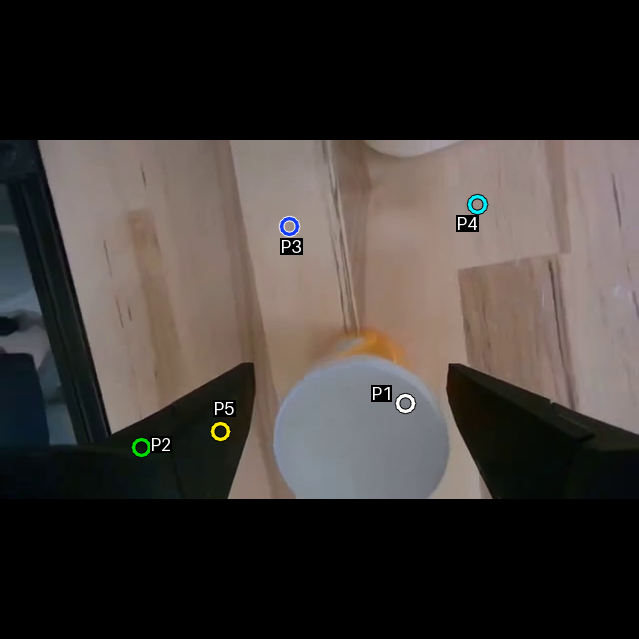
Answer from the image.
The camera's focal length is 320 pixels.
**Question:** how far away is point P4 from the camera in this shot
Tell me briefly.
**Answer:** About 0.129 meters from the camera.

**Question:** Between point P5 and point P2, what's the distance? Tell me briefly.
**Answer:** Around 0.024 meters, point to point.

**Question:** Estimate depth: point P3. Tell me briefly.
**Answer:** Roughly 0.141 meters.

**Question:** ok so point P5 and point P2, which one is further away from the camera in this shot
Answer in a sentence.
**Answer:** That would be point P5.

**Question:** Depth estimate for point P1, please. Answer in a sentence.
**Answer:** The camera is 0.073 meters from point P1.

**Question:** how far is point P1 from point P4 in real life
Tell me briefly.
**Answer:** Roughly 0.096 meters in a straight line.

